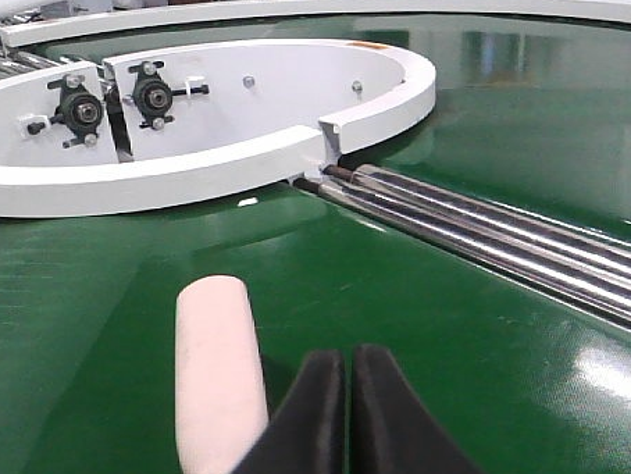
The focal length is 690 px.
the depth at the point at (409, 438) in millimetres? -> 90 mm.
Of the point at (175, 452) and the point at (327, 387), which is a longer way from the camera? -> The point at (175, 452).
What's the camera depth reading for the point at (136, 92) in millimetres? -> 1080 mm.
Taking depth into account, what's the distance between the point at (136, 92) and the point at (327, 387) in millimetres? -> 1045 mm.
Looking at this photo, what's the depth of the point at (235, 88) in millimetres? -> 1137 mm.
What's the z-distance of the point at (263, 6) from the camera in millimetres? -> 1653 mm.
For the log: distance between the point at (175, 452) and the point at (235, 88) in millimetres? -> 871 mm.
